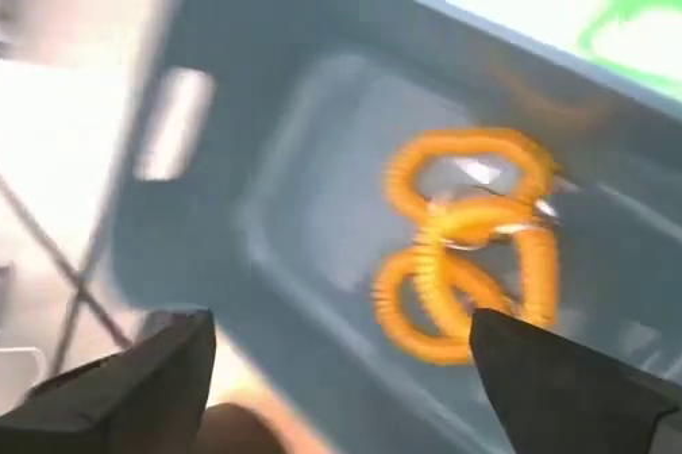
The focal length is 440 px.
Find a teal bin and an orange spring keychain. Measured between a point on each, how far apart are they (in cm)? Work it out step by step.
Teal bin: pixel (257, 238), depth ≈ 21.8 cm
Orange spring keychain: pixel (466, 222), depth ≈ 15.4 cm
Difference across the image ≈ 8.0 cm
Depth difference = 21.8 - 15.4 = 6.4 cm
Distance = √(difference across the image² + depth difference²) = √(8.0² + 6.4²) = 10.2 cm
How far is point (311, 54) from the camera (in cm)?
18.2
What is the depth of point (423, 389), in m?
0.183
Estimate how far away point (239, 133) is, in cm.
19.0
